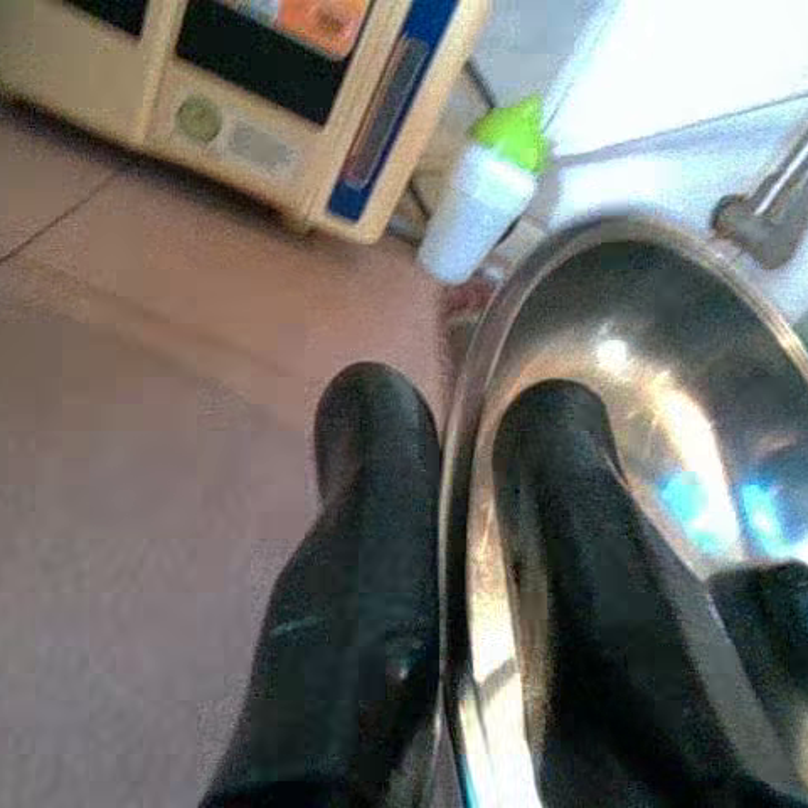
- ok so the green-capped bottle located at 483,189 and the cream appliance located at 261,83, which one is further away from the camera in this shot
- My answer is the green-capped bottle.
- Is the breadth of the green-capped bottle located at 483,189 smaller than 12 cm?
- Yes.
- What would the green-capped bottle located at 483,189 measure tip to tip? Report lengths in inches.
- I'd say 4.6 in.
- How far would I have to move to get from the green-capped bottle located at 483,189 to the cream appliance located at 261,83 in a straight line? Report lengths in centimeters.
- About 14.1 cm apart.
